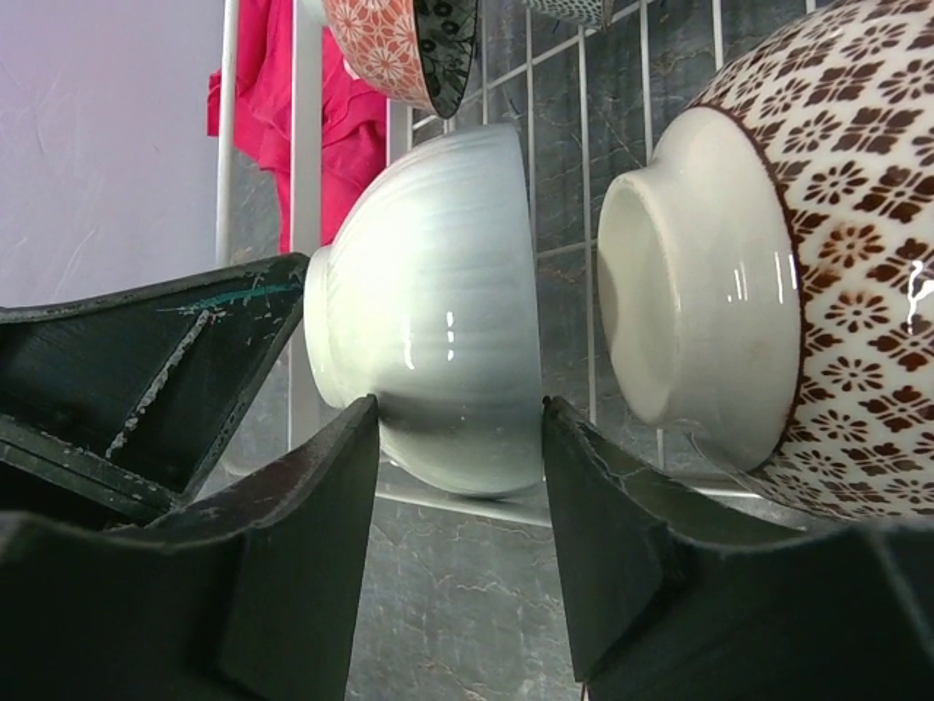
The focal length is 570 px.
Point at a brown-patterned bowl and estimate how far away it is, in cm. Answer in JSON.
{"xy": [819, 419], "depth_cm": 9.0}
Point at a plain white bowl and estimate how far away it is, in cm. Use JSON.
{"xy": [423, 310], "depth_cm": 13.4}
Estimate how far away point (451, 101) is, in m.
0.265
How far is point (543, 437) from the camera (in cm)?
14.4
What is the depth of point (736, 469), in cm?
11.5
